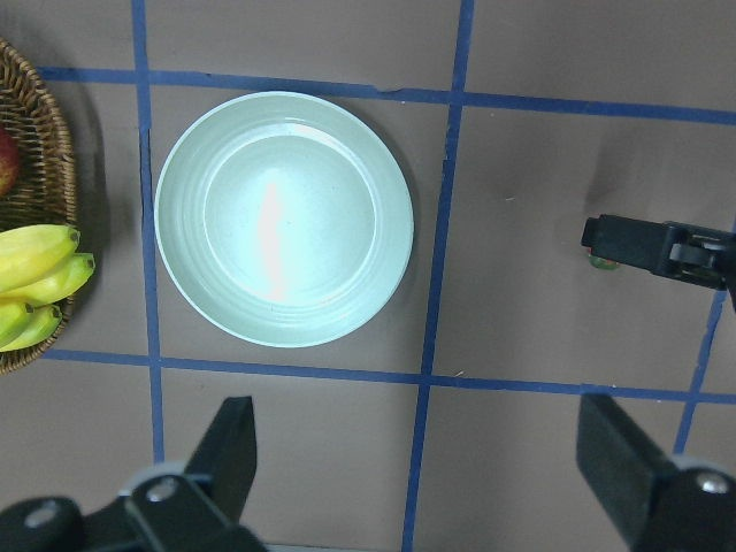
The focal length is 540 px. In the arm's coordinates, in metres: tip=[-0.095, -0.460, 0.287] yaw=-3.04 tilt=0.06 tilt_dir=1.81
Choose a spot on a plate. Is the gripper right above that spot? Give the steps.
Plate: pixel (284, 221)
Where the gripper would land: (396, 234)
Offset right in the image ~ -0.089 m
Offset up in the image ~ 0.011 m
Image right, in the arm's axes = (cos(yaw), sin(yaw)) = (cos(-3.04), sin(-3.04)) = (-0.995, -0.101)
Image up, in the arm's axes = (-sin(yaw), cos(yaw)) = (0.101, -0.995)
Move = offset right * image right + offset up * image up = -0.089 * (-0.995, -0.101) + 0.011 * (0.101, -0.995) = (0.090, -0.002) m
New position = tip + move = (-0.095, -0.460) + (0.090, -0.002) = (-0.005, -0.462) m
Distance to move = sqrt(0.090**2 + (-0.002)**2) = 0.090 m
Lined up (within 0.02 m)? 0.090 >= 0.02, so no
